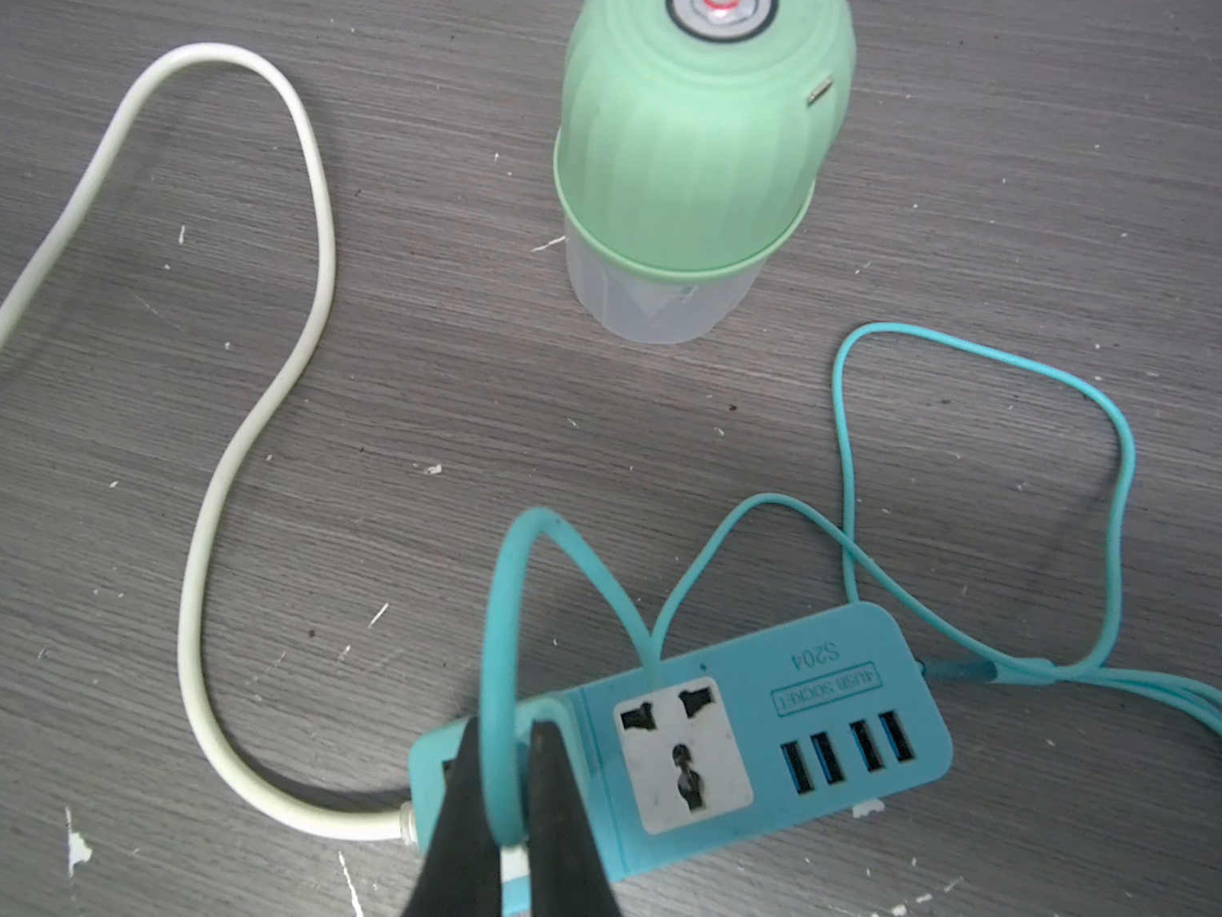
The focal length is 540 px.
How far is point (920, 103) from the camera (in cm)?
26.5
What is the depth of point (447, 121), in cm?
27.8
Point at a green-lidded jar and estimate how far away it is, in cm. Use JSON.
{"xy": [712, 47], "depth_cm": 13.7}
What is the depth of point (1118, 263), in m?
0.23
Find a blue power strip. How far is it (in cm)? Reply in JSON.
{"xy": [809, 697], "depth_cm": 16.6}
